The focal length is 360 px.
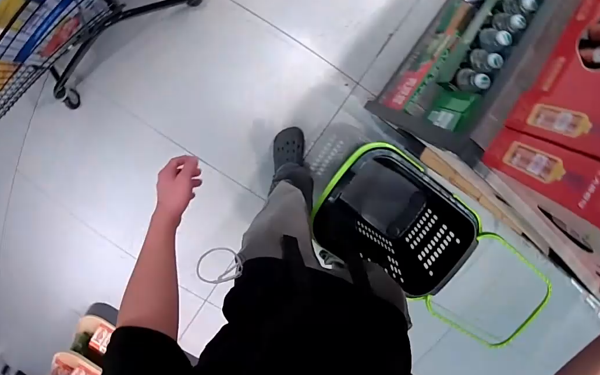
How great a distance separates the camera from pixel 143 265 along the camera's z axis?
18.96 inches

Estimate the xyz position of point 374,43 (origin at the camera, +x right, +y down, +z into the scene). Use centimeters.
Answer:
(29.6, -57.4, 132.3)

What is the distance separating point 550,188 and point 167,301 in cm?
54.7

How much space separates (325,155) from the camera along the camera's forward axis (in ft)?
4.760

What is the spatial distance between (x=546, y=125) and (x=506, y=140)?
0.089m

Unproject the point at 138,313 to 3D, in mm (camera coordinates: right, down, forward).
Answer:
(-213, 165, 416)

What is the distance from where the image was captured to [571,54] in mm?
459

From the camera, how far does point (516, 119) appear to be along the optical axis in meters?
0.533

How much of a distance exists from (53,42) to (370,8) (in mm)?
1142

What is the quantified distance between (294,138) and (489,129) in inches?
35.51

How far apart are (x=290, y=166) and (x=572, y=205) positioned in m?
1.059

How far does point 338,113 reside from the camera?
4.578ft

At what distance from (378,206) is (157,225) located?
3.609 ft

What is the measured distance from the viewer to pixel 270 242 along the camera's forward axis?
2.374ft

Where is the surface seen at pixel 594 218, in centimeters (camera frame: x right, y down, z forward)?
(33.2, 3.4, 30.1)

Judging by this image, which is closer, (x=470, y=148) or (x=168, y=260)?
(x=168, y=260)

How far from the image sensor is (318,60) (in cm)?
132.8

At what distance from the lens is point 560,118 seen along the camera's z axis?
42.5cm

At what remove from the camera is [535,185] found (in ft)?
1.392
